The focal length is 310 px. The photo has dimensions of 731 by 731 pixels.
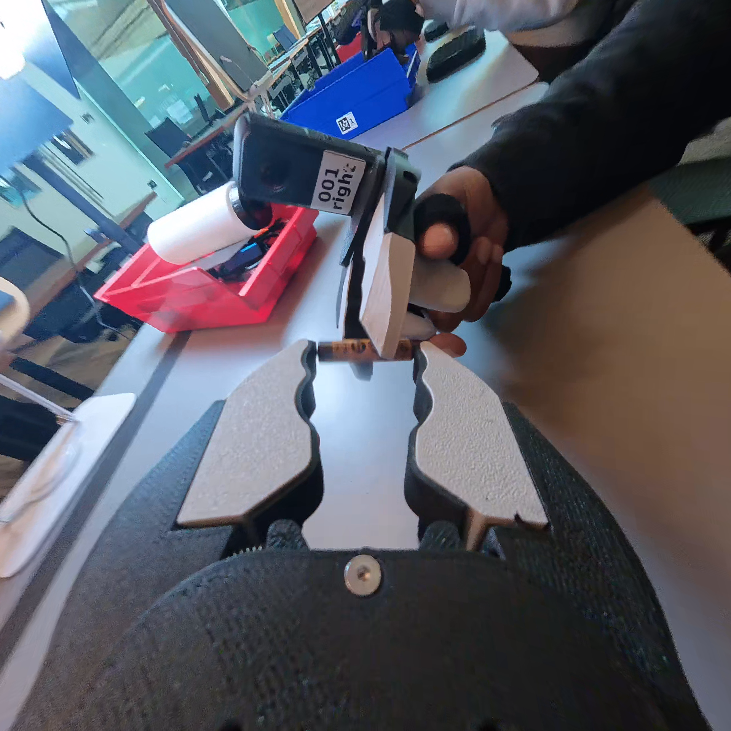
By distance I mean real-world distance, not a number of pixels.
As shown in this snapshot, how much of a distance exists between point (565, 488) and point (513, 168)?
223 millimetres

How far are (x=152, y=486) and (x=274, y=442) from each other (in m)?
0.03

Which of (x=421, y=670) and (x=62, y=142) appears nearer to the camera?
(x=421, y=670)

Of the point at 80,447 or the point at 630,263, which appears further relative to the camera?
the point at 80,447

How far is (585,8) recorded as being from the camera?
62.1 centimetres

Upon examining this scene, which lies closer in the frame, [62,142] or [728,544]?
[728,544]

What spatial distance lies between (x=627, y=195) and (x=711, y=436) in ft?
0.68

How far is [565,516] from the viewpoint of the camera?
0.206 ft

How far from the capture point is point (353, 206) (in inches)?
8.93

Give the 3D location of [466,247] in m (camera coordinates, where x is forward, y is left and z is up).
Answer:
(0.160, -0.053, 0.062)

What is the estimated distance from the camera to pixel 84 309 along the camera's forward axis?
1.71m

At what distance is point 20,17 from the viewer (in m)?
0.39

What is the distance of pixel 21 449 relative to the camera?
3.268 feet

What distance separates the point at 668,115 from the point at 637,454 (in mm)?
241

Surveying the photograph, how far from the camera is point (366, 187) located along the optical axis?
199mm

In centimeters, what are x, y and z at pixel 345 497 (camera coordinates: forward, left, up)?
(21.3, 1.4, -9.2)

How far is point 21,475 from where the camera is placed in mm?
2134

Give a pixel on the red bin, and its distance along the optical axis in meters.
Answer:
(205, 288), 0.355 meters
